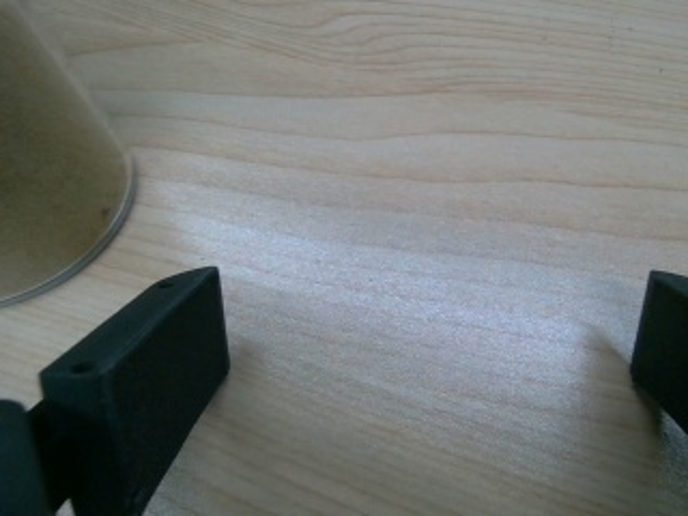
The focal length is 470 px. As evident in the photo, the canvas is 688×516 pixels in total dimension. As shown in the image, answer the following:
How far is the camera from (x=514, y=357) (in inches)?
4.05

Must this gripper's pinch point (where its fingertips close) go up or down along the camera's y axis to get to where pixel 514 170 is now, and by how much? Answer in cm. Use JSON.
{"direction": "up", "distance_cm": 3.1}

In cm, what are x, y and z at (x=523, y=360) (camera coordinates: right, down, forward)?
(4.1, 2.3, 10.3)

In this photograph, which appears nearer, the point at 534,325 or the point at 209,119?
the point at 534,325

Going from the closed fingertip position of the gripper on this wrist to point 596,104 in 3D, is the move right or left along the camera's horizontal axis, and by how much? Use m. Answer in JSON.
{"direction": "right", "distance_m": 0.058}

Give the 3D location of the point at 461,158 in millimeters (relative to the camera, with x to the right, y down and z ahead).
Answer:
(34, -29, 133)

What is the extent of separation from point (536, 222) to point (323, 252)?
0.057 meters

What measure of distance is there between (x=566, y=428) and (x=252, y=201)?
97 mm

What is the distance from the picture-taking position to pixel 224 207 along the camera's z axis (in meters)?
0.133

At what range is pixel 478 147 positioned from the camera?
134 millimetres

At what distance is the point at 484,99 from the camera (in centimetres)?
14.3

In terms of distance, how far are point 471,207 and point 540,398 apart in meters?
0.052

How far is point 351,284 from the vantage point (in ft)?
0.383

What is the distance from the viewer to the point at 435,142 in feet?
0.448

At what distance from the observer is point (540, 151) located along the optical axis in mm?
130

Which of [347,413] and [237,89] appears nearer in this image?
[347,413]

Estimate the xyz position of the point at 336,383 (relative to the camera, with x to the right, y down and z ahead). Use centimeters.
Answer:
(-0.1, 2.8, 10.5)

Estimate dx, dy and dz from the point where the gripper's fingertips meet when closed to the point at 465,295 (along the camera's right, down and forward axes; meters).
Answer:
(0.010, 0.003, 0.001)

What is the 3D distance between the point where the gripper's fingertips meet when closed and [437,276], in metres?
0.006

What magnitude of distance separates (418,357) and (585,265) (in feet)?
0.159

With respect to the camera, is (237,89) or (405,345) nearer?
(405,345)

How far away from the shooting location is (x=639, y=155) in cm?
12.6

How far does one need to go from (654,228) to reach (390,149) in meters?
0.075

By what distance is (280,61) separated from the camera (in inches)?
6.35

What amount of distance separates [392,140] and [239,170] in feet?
0.149
